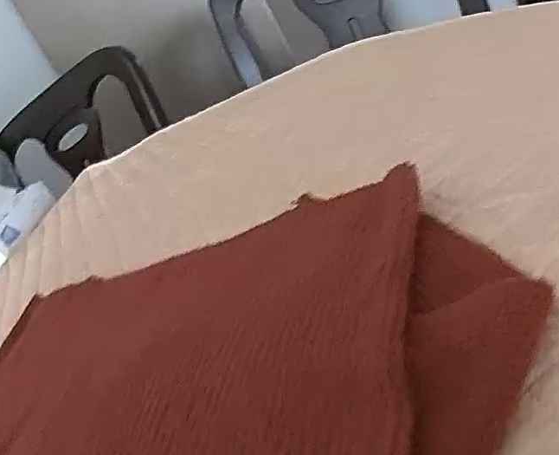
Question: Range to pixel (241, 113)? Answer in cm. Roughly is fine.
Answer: about 60 cm

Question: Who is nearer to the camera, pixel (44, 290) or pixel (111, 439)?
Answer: pixel (111, 439)

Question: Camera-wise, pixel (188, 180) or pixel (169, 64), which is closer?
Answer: pixel (188, 180)

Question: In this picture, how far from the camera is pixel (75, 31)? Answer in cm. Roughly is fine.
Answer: about 138 cm

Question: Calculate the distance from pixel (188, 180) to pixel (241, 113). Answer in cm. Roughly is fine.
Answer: about 14 cm

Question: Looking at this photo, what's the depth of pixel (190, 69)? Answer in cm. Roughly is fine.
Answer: about 133 cm

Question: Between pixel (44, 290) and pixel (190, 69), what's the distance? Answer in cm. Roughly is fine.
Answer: about 97 cm

